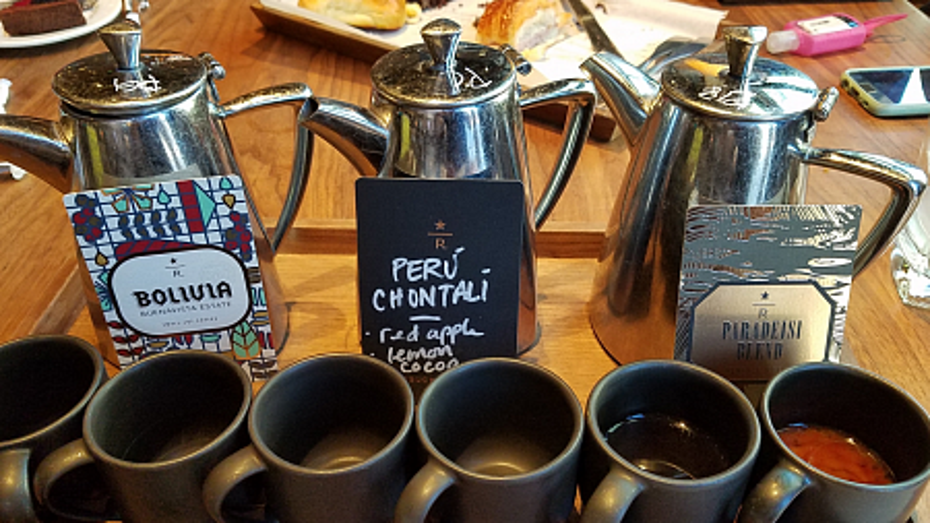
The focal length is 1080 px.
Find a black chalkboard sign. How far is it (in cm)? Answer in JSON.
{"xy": [439, 271], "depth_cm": 61.6}
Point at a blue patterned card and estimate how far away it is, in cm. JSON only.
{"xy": [176, 269], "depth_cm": 62.4}
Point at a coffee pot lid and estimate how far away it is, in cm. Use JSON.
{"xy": [740, 81], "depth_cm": 59.6}
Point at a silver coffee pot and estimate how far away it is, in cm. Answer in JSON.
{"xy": [459, 127], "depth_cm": 59.2}
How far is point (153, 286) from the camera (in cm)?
62.7
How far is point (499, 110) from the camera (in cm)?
60.2
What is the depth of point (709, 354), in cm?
63.9
